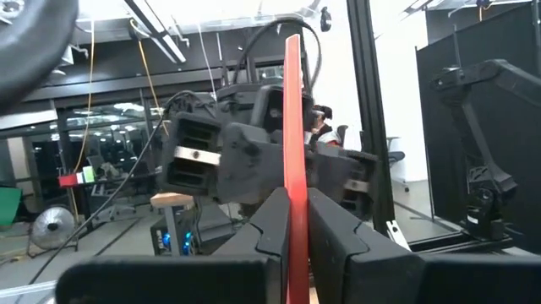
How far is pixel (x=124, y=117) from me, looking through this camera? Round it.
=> 436 cm
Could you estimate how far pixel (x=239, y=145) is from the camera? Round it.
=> 17 cm
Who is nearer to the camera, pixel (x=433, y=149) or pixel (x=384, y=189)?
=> pixel (x=384, y=189)
